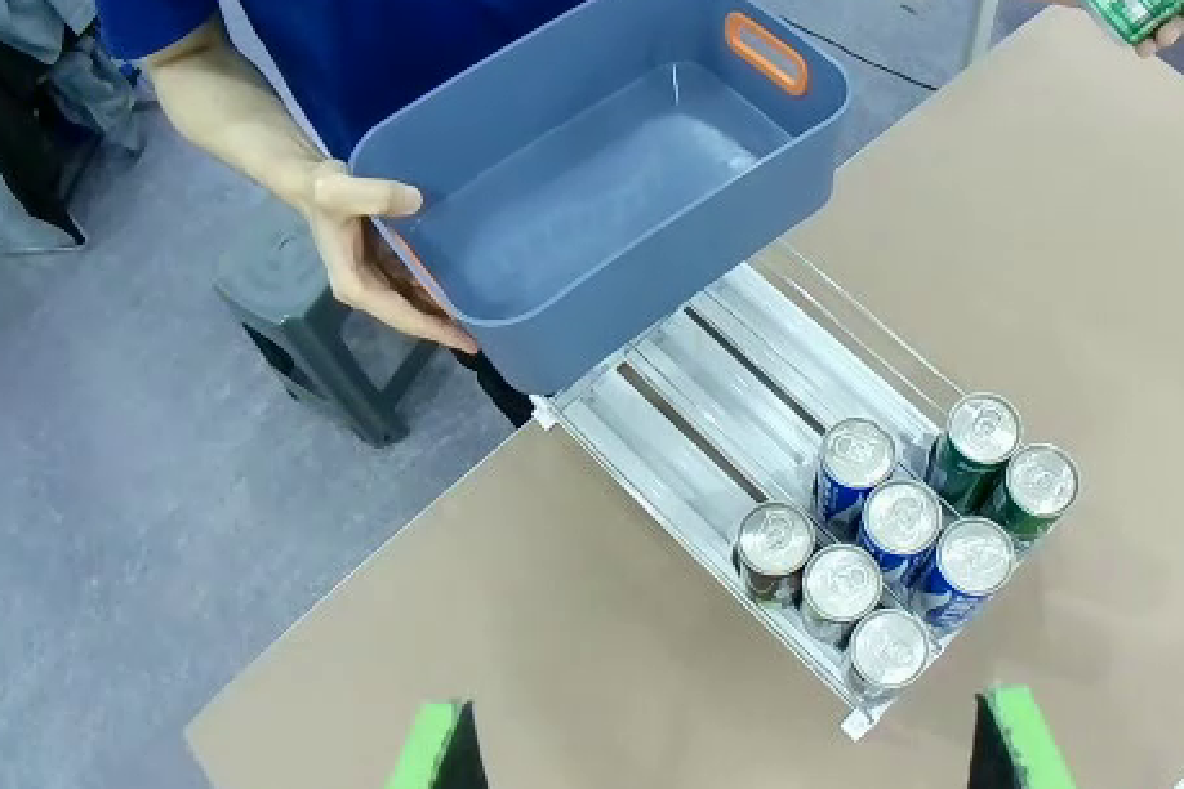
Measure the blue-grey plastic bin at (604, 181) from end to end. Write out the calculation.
Actual size ≈ 29.5 cm
Opposite edges: (428, 287), (790, 30)
Apparent size = √((790 − 428)² + (287 − 30)²) = 444 px
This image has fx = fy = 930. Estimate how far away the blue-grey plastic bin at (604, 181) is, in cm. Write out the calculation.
Distance from the camera = focal length × actual size ÷ apparent size = 930 × 29.5 ÷ 444 = 61.8 cm
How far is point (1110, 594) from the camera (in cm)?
70.3
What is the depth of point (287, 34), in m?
0.578
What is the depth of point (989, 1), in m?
1.291
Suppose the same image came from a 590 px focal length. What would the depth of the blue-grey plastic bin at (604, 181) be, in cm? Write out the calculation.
Distance from the camera = focal length × actual size ÷ apparent size = 590 × 29.5 ÷ 444 = 39.2 cm
